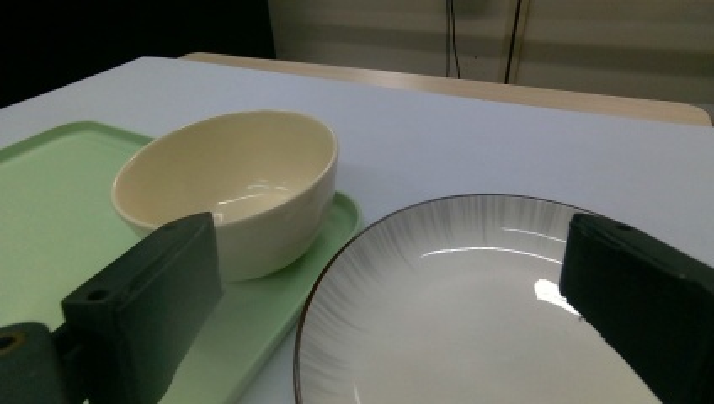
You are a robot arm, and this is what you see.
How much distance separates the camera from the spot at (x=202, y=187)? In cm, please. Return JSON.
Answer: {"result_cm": 25.1}
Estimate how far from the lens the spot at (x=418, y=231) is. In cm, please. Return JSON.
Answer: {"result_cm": 20.8}
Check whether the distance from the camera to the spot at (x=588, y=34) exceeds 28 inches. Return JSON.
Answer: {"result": true}
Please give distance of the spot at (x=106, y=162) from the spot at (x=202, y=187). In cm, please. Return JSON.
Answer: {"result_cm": 15.3}
